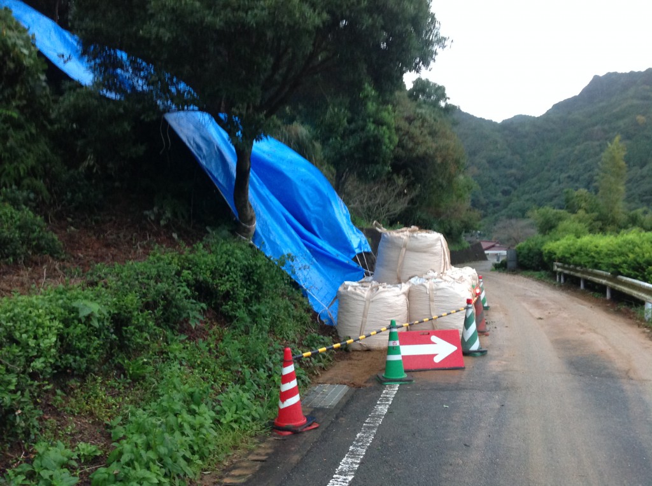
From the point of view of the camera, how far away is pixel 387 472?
4.32 metres

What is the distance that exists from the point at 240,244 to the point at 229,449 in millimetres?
4700

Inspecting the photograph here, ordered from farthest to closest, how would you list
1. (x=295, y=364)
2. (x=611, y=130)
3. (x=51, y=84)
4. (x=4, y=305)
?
(x=611, y=130) → (x=51, y=84) → (x=295, y=364) → (x=4, y=305)

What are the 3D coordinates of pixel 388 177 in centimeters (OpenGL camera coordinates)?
(251, 264, -2284)

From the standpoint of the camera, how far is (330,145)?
1848cm

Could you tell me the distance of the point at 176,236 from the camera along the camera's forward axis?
9.54m

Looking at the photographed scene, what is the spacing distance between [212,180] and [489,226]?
67018 mm

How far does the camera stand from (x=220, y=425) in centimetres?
519

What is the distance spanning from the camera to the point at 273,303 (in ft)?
28.3

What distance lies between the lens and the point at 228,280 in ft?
25.4

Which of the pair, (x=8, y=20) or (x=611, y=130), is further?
(x=611, y=130)

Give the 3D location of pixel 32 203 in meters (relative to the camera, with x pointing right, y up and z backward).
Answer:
(-4.20, 0.56, -8.16)

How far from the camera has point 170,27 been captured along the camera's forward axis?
732 cm

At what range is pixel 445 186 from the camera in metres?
26.5

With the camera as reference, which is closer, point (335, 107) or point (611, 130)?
point (335, 107)

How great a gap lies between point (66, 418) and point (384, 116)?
15215 mm

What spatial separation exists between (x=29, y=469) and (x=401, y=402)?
3.63 m

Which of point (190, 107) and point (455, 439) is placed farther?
point (190, 107)

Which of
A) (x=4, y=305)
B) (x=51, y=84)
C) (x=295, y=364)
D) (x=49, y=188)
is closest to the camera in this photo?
(x=4, y=305)

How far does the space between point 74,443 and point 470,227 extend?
141 feet

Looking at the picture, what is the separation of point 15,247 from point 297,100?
205 inches

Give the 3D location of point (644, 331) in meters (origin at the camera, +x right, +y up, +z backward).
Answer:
(5.71, -1.58, -10.23)

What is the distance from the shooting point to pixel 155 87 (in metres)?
8.58
